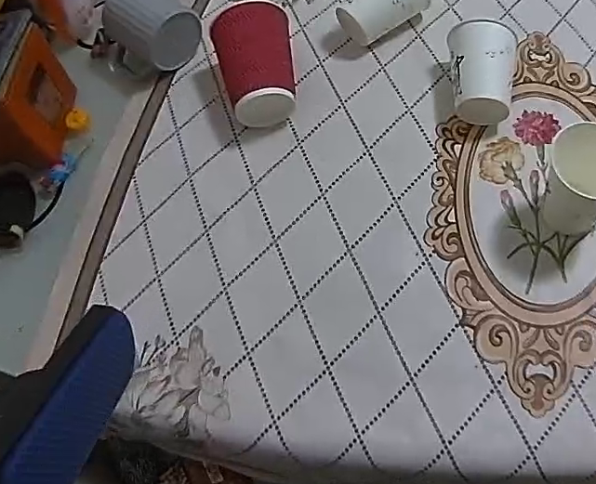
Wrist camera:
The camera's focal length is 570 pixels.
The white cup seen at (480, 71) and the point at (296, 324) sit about 283 millimeters from each other.
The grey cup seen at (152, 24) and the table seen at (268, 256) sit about 278 millimeters from each other.
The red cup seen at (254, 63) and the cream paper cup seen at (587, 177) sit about 319 millimeters from each other.
